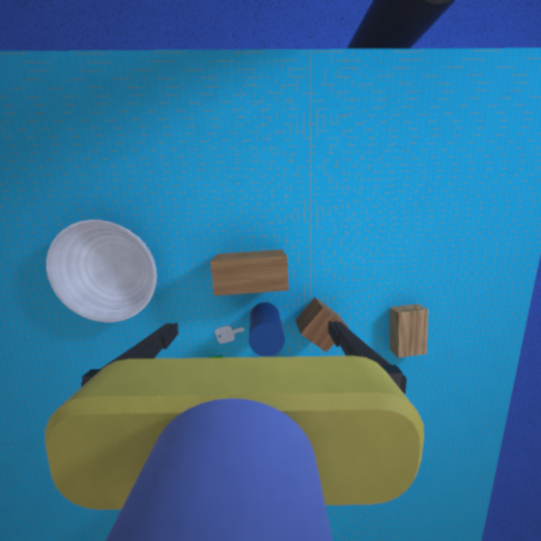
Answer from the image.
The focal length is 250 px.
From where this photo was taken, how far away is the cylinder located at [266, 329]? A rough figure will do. 311 mm
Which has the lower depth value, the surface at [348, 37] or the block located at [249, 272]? the block located at [249, 272]
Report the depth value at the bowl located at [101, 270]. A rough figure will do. 355 mm
